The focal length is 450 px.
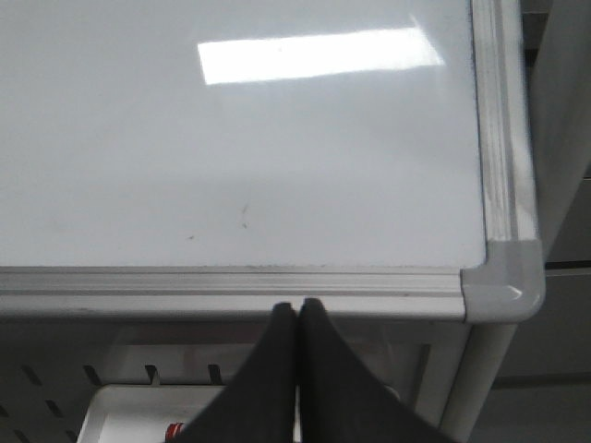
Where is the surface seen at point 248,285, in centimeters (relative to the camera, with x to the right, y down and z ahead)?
(-2.0, 2.9, 17.8)

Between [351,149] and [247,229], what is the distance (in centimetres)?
5.5

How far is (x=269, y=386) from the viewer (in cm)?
7.6

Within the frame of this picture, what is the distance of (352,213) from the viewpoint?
0.184 metres

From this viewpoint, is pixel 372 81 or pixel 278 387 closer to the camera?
pixel 278 387

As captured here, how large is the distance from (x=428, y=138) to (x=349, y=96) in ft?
0.124

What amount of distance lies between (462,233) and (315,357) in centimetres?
11.4

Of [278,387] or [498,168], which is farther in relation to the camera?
[498,168]

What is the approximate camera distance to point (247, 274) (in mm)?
180

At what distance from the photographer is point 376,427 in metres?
0.063

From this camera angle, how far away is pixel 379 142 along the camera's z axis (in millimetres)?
189

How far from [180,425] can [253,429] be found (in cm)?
27.5

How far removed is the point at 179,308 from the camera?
0.178 meters

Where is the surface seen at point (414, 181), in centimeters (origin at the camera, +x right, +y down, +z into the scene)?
(4.7, -1.3, 18.6)

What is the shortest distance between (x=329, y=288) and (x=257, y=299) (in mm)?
28

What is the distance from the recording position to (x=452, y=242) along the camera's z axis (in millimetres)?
180

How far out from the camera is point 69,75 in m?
0.197

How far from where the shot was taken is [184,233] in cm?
18.5

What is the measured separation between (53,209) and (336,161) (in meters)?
0.119

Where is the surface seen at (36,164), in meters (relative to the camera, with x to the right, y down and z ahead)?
(-0.110, -0.020, 0.191)

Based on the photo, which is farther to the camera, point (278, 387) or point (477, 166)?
point (477, 166)
